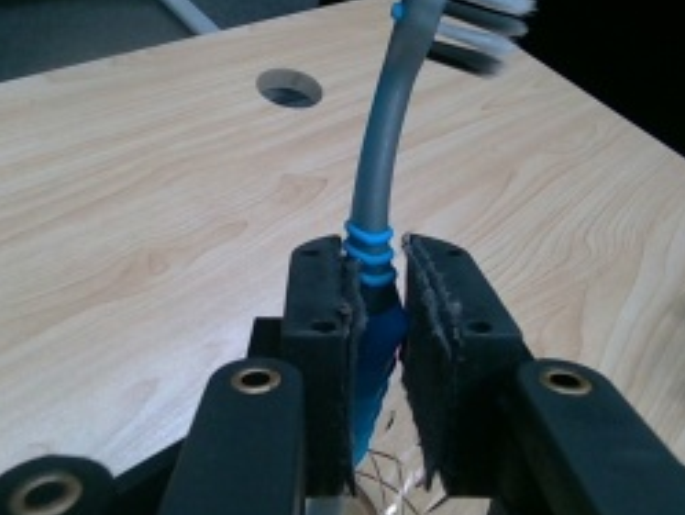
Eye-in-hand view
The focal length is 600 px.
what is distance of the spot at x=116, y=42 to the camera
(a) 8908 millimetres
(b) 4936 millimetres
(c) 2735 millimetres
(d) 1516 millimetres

d

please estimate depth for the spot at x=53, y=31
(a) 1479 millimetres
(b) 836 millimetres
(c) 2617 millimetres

a

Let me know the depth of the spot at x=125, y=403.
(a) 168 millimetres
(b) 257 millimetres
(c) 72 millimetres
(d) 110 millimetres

b

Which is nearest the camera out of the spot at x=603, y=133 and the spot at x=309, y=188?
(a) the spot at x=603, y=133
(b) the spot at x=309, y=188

b

